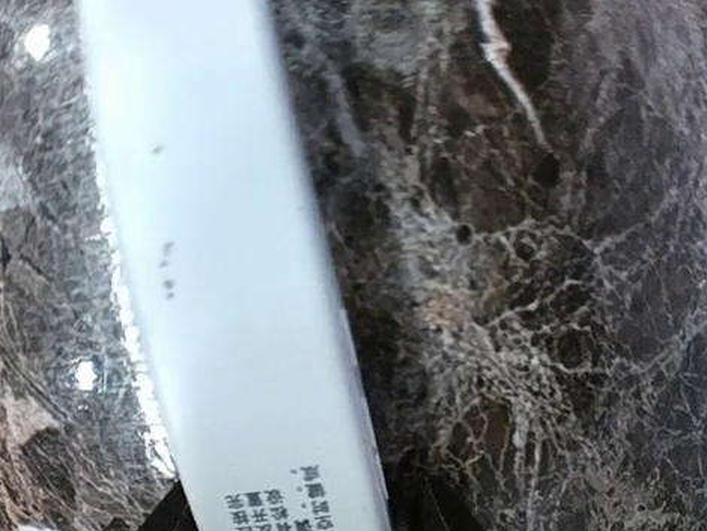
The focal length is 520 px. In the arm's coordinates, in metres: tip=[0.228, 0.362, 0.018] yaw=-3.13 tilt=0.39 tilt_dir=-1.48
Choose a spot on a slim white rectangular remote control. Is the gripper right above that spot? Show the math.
Slim white rectangular remote control: at (229, 279)
Where the gripper would land: (312, 500)
Gap right in the image ≈ -0.009 m
Gap up in the image ≈ 0.048 m
Image right, in the arm's axes = (cos(yaw), sin(yaw)) = (cos(-3.13), sin(-3.13)) = (-1.000, -0.012)
Image up, in the arm's axes = (-sin(yaw), cos(yaw)) = (0.012, -1.000)
Move = gap right * image right + gap up * image up = -0.009 * (-1.000, -0.012) + 0.048 * (0.012, -1.000) = (0.010, -0.048) m
New position = tip + move = (0.228, 0.362) + (0.010, -0.048) = (0.238, 0.314) m
Length of the move = sqrt(0.010^2 + (-0.048)^2) = 0.049 m
Lined up (within 0.02 m)? 0.049 >= 0.02, so no
